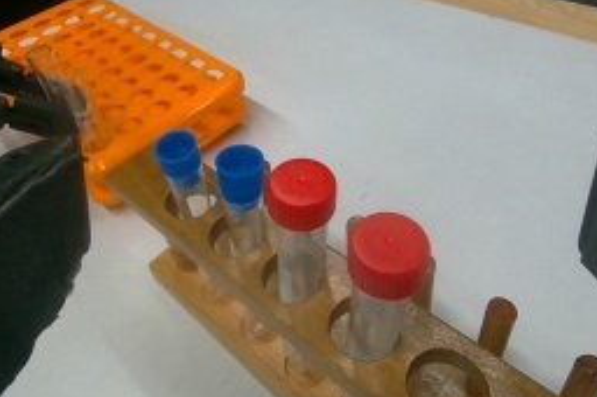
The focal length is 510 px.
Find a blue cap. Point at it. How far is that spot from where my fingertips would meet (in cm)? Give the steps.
Where the fingertips would meet: pixel (321, 155), depth ≈ 11.2 cm
Blue cap: pixel (239, 162), depth ≈ 16.9 cm
Forward = object depth − fingertip depth = 16.9 − 11.2 = 5.7 cm
Right of the fingertips ≈ -2.3 cm
Down from the fingertips ≈ 0.6 cm
Distance = √(forward² + right² + down²) = √(5.7² + (-2.3)² + 0.6²) = 6.2 cm
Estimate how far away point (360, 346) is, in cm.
15.0
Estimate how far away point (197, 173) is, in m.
0.191
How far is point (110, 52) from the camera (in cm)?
40.6
